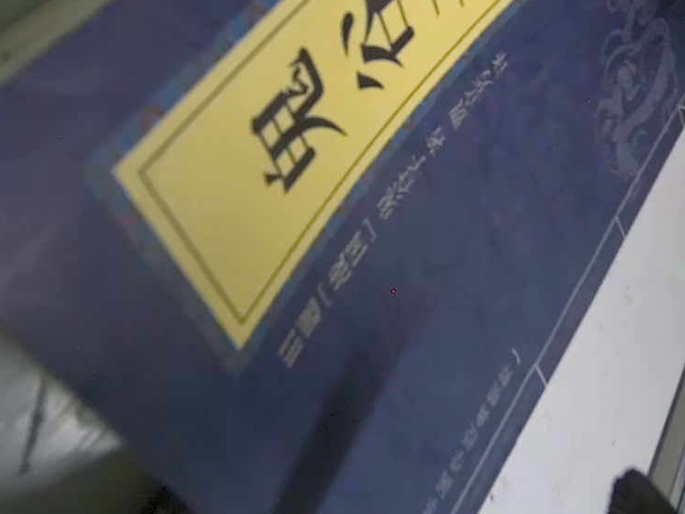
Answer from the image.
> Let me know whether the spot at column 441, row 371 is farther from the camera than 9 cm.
yes
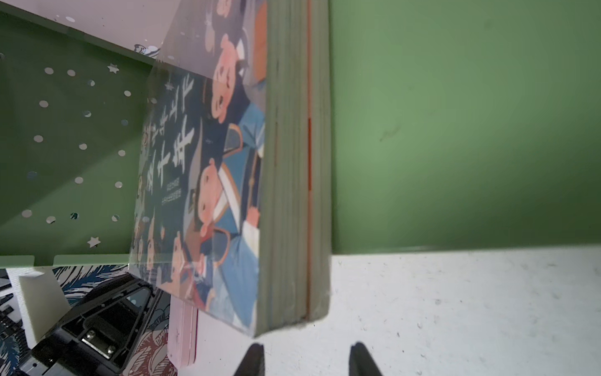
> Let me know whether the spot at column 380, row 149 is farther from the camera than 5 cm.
yes
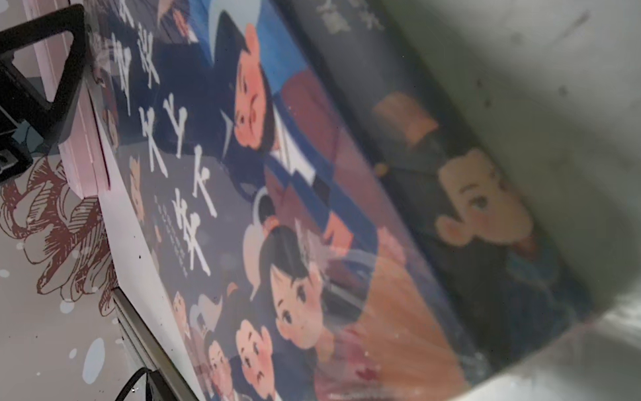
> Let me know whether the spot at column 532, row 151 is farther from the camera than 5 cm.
yes
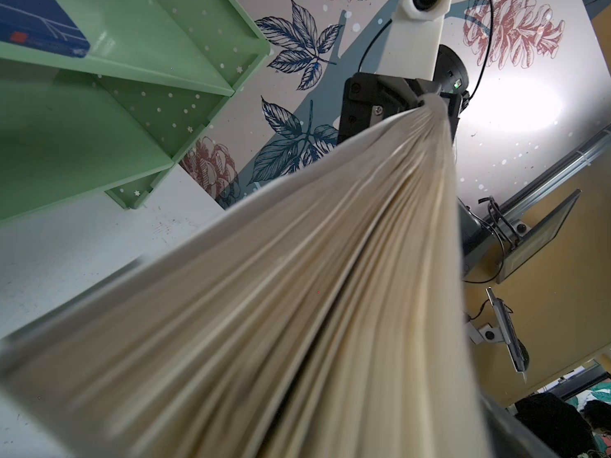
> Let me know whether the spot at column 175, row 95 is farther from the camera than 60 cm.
no
